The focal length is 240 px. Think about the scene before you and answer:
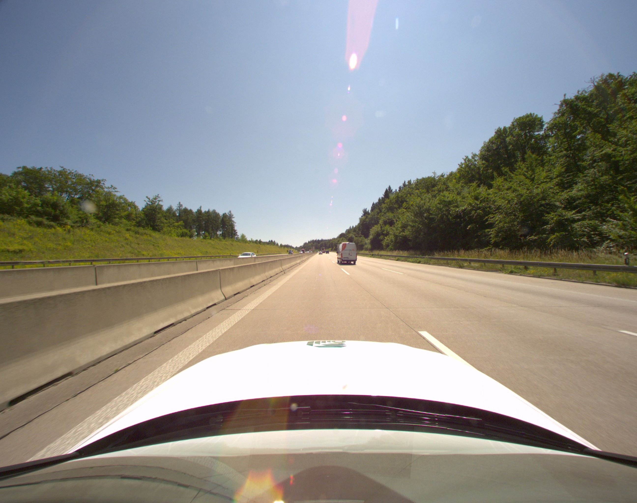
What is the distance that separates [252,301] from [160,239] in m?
52.0

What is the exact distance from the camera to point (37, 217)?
101ft

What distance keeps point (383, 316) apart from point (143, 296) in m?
5.05

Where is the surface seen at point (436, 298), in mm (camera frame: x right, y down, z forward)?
(3746, 1590, 7884)

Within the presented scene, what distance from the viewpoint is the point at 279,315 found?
235 inches

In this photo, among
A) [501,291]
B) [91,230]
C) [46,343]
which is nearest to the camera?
[46,343]

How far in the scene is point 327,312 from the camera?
628cm

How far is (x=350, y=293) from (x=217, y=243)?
245ft

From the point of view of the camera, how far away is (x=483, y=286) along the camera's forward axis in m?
10.4

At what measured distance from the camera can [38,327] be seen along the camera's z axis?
274 centimetres

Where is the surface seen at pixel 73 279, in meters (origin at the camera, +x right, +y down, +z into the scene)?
(-7.32, 0.86, 7.00)

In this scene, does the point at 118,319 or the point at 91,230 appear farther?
the point at 91,230

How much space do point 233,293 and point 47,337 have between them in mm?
5667

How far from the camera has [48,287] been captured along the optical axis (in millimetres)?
6320

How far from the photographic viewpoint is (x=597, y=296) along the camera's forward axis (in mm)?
8103

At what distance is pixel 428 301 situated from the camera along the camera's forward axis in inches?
290

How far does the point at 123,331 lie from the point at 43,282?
15.6ft

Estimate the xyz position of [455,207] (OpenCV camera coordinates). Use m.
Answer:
(17.41, -5.52, 31.37)

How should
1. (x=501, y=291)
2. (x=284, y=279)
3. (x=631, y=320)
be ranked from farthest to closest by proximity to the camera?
1. (x=284, y=279)
2. (x=501, y=291)
3. (x=631, y=320)

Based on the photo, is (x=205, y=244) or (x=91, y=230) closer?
(x=91, y=230)

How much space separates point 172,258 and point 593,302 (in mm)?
43119

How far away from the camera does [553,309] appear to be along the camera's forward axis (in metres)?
6.25

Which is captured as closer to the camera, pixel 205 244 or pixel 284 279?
pixel 284 279
